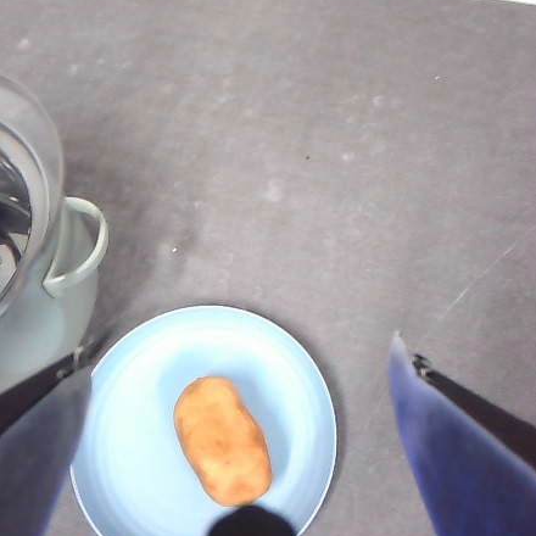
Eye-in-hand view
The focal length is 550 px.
Input: Quick check: the potato wider than 3 in?
Output: No.
Input: Depth to the plate, please. Use inches. Just the number.
Output: 16.2
Input: Need to know how long the potato is before moving on. Use inches. Just the number.
Output: 3.6
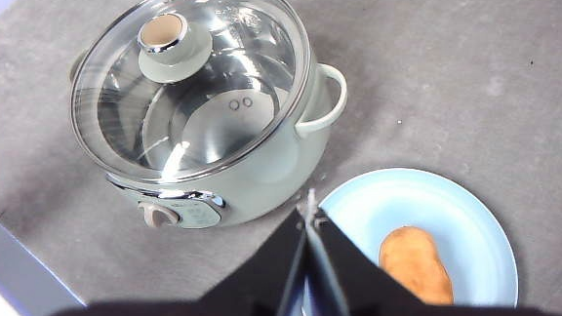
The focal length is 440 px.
Input: Quick check: the lid wider than 20 in?
Output: No.
Input: Depth to the orange-brown potato, please. Use inches. Just the number.
Output: 15.1
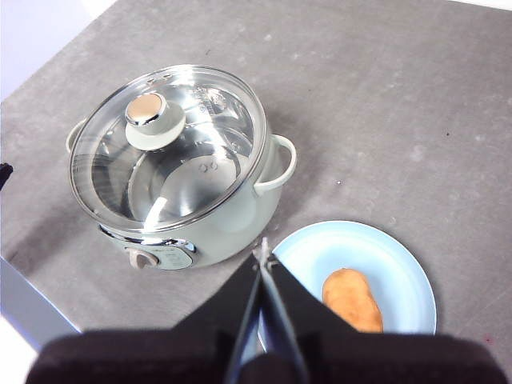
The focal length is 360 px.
Input: Depth to the orange-brown potato, please. Use inches. Just the number.
Output: 15.1
